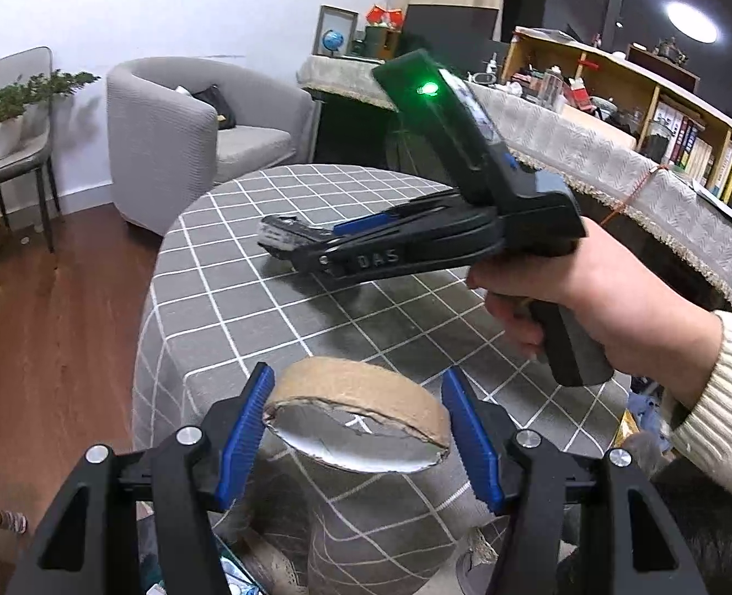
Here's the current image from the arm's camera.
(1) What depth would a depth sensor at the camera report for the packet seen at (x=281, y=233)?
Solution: 0.243 meters
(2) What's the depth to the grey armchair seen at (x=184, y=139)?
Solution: 0.718 meters
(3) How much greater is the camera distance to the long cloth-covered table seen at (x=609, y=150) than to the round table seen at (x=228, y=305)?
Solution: 0.432 meters
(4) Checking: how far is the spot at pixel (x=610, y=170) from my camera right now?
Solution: 0.666 meters
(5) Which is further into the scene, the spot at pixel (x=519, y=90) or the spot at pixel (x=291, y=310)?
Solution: The spot at pixel (x=519, y=90)
